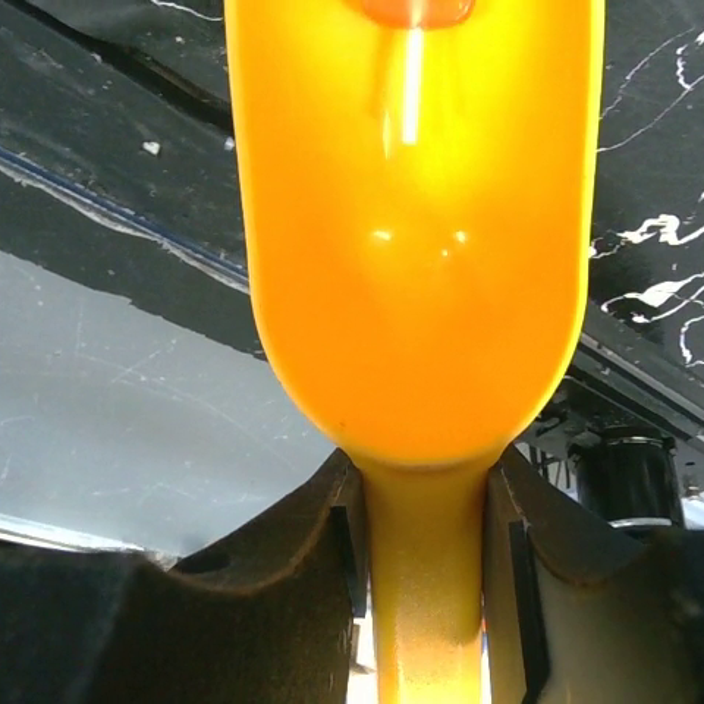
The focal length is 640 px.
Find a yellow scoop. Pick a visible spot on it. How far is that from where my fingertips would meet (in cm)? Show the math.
Where the fingertips would meet: pixel (428, 440), depth ≈ 14.9 cm
Yellow scoop: pixel (415, 103), depth ≈ 11.8 cm
Forward = object depth - fingertip depth = 11.8 - 14.9 = -3.1 cm
Right of the fingertips ≈ -0.2 cm
Down from the fingertips ≈ -6.6 cm
Straight-line distance = sqrt(forward^2 + right^2 + down^2) = sqrt((-3.1)^2 + (-0.2)^2 + (-6.6)^2) = 7.3 cm
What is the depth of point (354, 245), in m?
0.125
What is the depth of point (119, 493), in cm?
51.5
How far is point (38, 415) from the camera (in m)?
0.407
